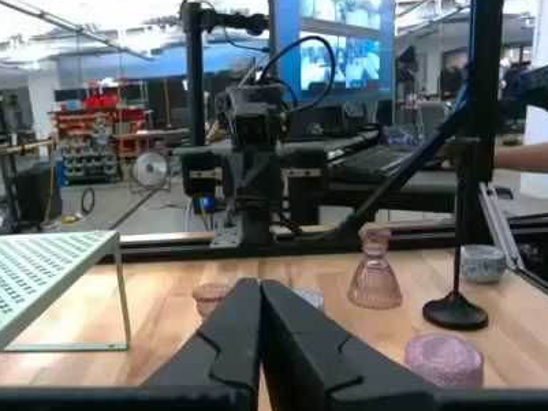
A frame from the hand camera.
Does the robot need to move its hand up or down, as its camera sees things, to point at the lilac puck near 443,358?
down
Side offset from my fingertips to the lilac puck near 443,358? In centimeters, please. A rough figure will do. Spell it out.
right eighteen centimetres
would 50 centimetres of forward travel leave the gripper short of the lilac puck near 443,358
nope
